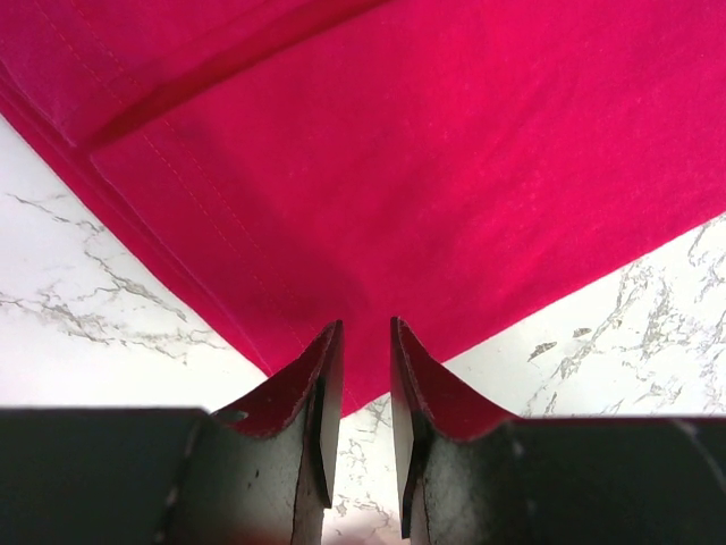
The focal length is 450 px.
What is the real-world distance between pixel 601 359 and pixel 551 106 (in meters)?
0.134

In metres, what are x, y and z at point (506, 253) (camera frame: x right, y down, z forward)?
(0.051, -0.008, 0.166)

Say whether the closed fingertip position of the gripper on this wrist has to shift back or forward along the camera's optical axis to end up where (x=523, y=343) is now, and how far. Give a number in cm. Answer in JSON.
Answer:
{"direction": "forward", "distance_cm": 5.0}

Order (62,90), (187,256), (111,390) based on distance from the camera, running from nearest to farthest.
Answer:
(62,90)
(187,256)
(111,390)

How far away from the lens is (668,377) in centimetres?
23.8

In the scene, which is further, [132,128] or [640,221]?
[640,221]

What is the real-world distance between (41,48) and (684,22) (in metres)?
0.183

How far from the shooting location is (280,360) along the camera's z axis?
0.559 ft

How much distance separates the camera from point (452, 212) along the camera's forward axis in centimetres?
15.4

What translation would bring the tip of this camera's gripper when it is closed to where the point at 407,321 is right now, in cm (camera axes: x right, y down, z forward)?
(1.6, 0.0, 2.4)

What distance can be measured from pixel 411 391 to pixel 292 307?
0.262 ft

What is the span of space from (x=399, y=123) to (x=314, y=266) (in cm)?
5.4

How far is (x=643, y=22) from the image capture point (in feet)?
0.445

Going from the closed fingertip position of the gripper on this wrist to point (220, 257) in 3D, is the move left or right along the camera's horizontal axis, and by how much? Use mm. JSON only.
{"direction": "left", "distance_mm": 46}

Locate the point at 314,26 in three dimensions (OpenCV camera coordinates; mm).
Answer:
(-15, -66, 118)

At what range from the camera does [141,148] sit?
4.78 inches

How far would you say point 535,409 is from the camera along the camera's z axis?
0.226 meters

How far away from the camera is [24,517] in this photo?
0.030m

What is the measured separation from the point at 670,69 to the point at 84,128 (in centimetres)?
18.1

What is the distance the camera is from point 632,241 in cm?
17.8

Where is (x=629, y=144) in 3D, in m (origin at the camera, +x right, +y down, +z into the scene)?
(0.092, -0.046, 0.157)

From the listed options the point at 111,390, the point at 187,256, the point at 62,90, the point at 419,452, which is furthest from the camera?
the point at 111,390

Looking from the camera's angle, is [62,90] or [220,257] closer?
[62,90]

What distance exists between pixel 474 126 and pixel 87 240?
12.4cm

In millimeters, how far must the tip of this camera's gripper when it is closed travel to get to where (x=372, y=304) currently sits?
19

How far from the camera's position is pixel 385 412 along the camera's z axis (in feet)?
0.662
